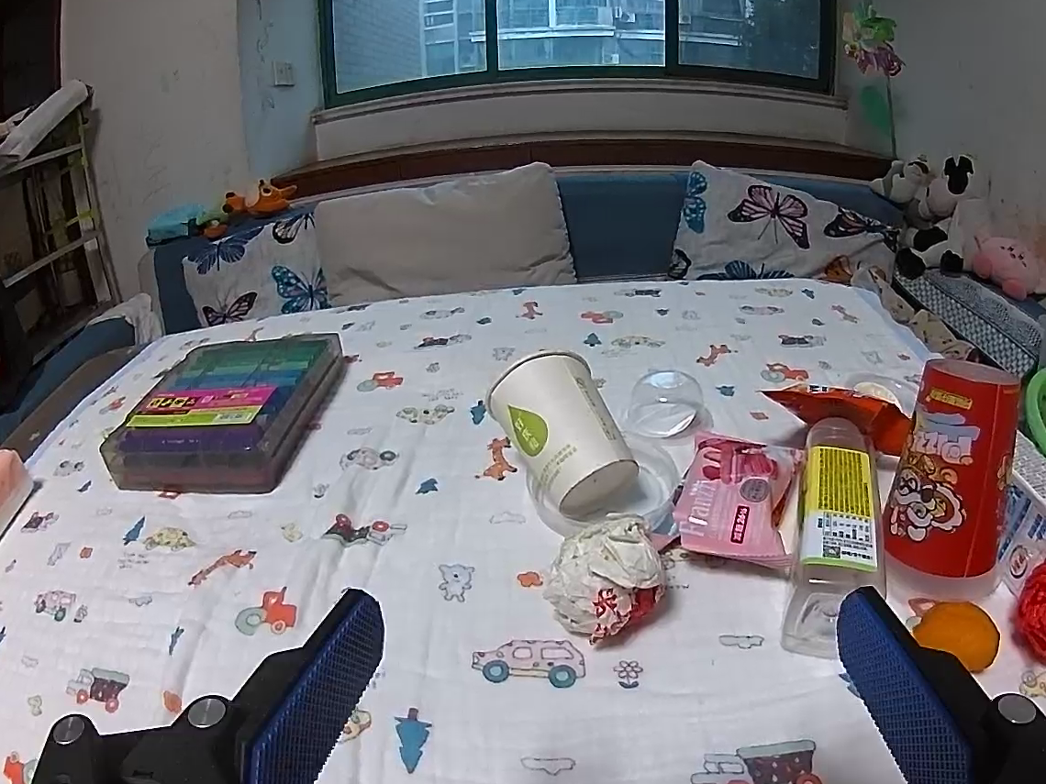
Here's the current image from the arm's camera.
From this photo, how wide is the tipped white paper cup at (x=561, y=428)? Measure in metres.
Around 0.058 m.
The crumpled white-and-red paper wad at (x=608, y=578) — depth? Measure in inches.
Around 9.6 in.
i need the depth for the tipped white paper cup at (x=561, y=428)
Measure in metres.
Around 0.317 m.
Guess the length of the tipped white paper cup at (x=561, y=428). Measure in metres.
Around 0.096 m.
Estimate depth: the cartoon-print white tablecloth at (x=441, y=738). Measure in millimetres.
Around 220 mm.
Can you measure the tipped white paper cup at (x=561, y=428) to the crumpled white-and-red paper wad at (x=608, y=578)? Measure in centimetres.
Around 10.2 cm.
